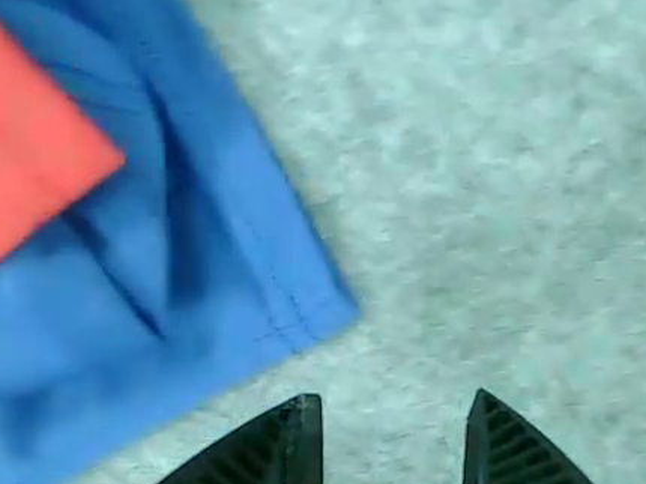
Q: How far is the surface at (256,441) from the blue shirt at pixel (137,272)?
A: 4.5 cm.
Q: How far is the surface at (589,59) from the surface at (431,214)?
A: 4.7 cm.
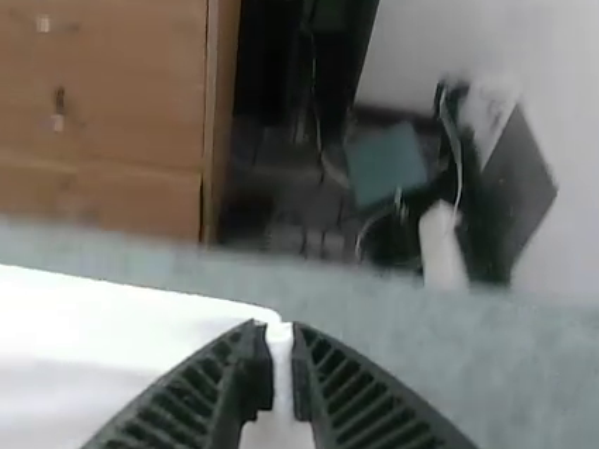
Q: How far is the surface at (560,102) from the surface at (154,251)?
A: 100.5 cm.
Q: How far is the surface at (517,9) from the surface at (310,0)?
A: 47.0 cm.
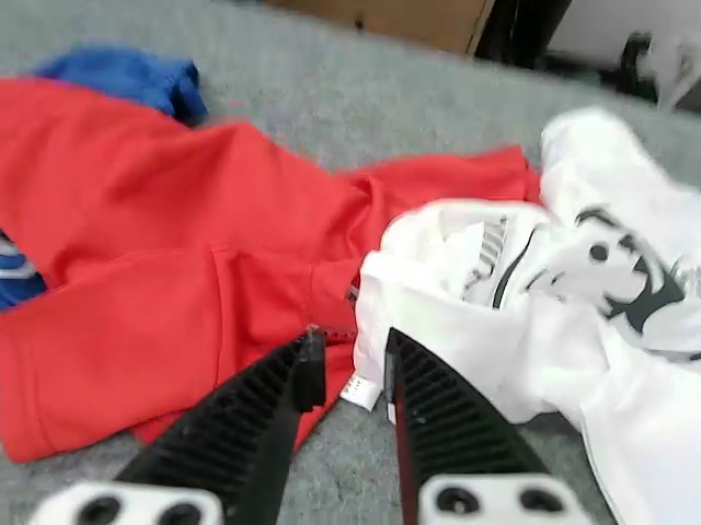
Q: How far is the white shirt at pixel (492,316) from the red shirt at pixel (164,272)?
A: 14.5 cm.
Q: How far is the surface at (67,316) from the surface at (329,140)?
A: 19.2 cm.
